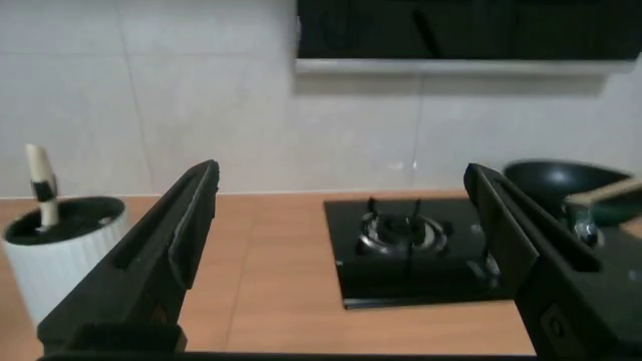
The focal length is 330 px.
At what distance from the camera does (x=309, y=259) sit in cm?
69.3

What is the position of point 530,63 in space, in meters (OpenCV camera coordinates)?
(0.542, -0.300, 0.834)

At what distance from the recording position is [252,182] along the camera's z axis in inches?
38.42

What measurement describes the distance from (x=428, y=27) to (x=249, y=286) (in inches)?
27.98

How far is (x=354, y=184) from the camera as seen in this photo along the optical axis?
1.029 m

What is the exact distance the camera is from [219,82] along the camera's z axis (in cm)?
86.7

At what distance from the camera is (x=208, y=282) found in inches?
24.52

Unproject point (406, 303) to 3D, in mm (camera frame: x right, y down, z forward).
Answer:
(158, 223, 589)

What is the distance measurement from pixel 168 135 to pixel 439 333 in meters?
0.817

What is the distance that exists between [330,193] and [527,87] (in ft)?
2.149

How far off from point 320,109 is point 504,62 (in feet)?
1.608

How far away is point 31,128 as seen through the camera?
2.860 ft

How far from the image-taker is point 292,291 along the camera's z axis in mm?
606

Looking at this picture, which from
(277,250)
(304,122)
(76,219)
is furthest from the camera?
(304,122)

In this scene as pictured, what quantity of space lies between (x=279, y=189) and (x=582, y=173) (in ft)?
2.751

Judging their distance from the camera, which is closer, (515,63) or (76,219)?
(76,219)

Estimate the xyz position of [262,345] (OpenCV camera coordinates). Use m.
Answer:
(-0.084, 0.242, 0.477)

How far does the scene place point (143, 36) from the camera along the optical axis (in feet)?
2.648

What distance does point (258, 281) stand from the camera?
629mm

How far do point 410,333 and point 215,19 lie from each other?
2.677ft

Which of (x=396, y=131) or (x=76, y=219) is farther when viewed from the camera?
(x=396, y=131)

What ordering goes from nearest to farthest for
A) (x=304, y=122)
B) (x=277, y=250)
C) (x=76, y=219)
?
(x=76, y=219) → (x=277, y=250) → (x=304, y=122)

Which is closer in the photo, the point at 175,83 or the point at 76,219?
the point at 76,219
